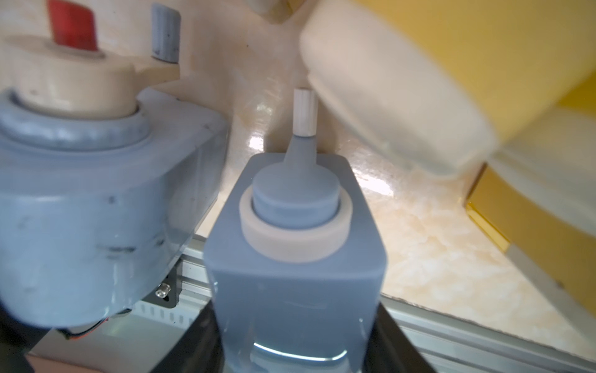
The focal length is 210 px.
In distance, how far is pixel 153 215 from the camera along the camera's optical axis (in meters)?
0.068

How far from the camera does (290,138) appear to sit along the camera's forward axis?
0.125 m

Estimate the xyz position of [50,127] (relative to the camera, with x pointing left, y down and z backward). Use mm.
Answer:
(59, -12, -51)

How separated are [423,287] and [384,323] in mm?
122

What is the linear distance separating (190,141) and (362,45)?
0.240 feet

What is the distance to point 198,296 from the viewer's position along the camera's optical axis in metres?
0.204

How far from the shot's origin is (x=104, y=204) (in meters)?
0.055

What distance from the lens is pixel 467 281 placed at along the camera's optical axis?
16.0 centimetres

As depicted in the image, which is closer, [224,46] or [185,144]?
[185,144]

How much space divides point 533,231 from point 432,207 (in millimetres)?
47

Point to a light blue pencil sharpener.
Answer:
(295, 258)

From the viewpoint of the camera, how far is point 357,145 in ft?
0.403

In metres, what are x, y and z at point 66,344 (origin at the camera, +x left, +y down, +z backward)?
(0.322, 0.221, -0.299)

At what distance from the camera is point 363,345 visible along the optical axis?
0.230ft

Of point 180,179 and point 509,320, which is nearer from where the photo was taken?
point 180,179

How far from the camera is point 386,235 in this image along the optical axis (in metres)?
0.148

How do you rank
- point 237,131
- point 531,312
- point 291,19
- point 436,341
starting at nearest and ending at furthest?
point 291,19
point 237,131
point 531,312
point 436,341

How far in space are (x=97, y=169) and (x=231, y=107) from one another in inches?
3.07
